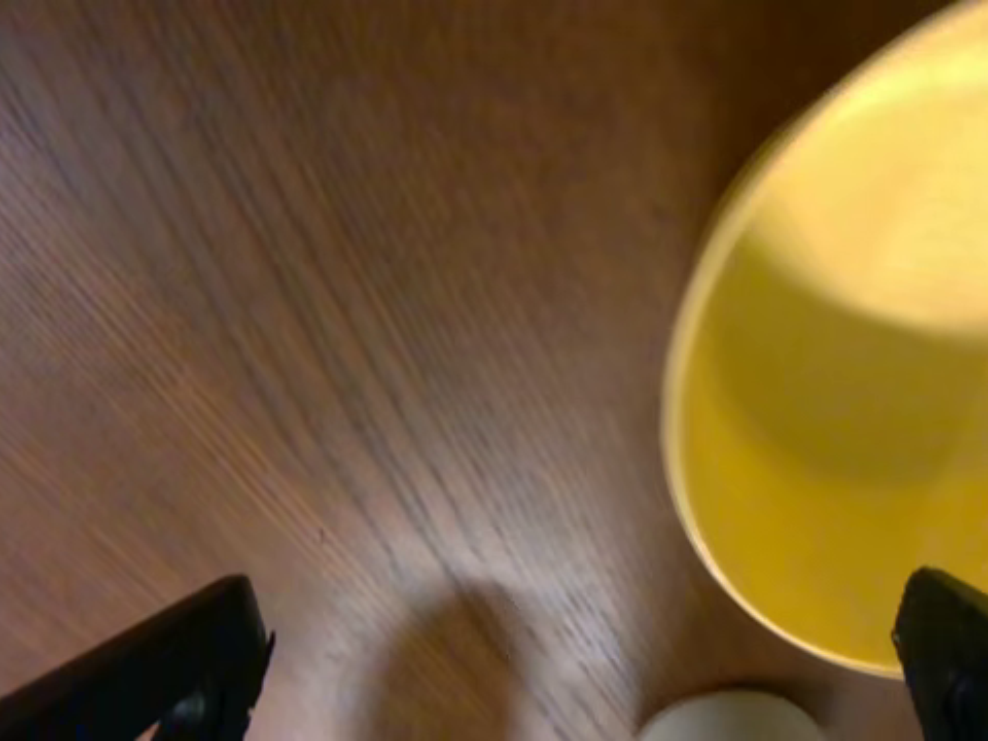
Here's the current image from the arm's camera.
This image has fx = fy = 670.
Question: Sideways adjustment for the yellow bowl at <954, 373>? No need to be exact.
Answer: Best guess: 0.08 m right.

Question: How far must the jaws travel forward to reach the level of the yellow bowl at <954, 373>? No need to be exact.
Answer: It's 0.06 m.

